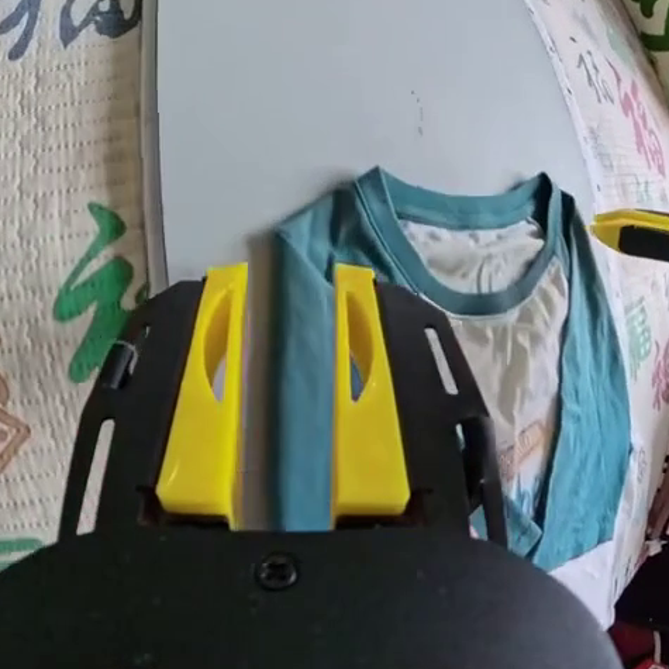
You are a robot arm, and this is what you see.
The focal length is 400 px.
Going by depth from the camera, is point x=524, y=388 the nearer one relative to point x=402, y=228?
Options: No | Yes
No

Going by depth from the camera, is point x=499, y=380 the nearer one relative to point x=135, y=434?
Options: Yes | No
No

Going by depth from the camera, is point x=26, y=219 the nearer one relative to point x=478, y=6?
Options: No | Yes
Yes

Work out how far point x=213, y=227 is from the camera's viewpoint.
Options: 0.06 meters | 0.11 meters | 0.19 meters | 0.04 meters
0.19 meters

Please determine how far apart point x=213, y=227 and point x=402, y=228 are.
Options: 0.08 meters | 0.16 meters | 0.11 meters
0.11 meters

